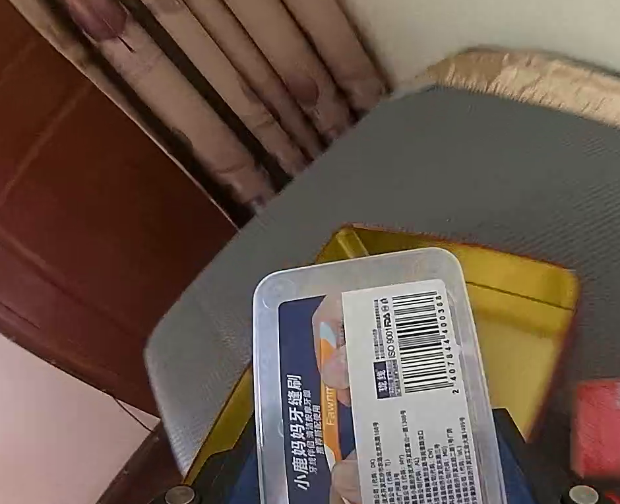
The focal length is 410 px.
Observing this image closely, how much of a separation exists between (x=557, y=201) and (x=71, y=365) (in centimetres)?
108.3

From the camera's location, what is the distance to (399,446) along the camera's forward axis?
0.083 metres

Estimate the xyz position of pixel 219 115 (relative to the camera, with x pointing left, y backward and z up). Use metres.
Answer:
(0.170, -0.701, 0.248)

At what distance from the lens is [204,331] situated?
393 millimetres

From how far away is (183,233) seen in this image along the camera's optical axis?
0.901 metres

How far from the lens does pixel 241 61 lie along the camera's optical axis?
2.159ft

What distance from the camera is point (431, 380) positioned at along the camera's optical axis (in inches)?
3.51

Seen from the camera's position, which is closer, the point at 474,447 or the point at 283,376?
the point at 474,447

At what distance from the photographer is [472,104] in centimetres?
40.8

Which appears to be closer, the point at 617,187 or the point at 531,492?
the point at 531,492

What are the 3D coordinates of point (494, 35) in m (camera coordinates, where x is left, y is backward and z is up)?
(-0.229, -0.451, 0.302)

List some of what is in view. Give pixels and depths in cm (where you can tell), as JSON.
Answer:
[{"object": "barcode label", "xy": [376, 415], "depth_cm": 8.8}, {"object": "tin", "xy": [522, 318]}]

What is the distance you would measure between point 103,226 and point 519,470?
2.964 ft

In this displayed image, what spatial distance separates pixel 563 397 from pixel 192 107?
674mm

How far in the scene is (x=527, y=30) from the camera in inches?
15.61

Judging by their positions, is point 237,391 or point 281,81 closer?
point 237,391

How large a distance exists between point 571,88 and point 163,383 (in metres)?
0.527

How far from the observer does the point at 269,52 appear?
0.670m
